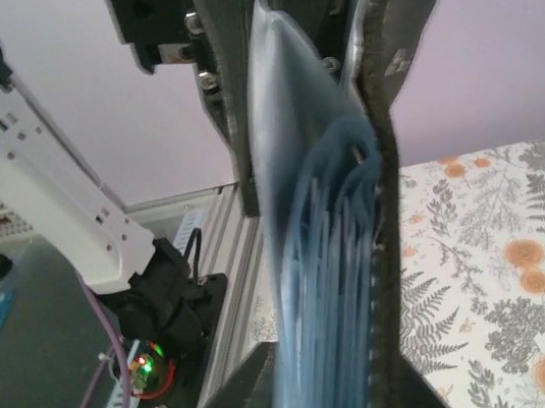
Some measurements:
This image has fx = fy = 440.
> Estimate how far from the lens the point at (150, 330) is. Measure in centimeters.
46.2
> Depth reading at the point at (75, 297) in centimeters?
70.5
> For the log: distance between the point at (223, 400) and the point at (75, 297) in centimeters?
71.1
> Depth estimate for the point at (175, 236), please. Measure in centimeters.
73.1
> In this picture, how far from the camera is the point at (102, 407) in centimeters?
52.7
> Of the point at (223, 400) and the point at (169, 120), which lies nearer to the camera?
point at (223, 400)
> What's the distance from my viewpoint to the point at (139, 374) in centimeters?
50.3
